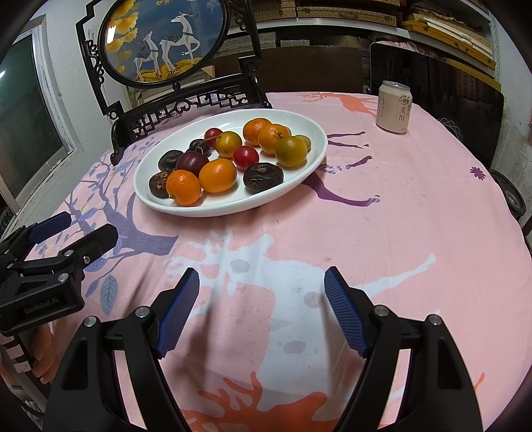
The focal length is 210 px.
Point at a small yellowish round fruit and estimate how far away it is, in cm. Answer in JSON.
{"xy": [291, 150], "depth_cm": 21.4}
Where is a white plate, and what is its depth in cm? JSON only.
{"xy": [250, 200], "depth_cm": 16.4}
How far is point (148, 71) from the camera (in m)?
0.315
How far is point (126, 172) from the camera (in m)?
0.326
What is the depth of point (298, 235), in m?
0.177
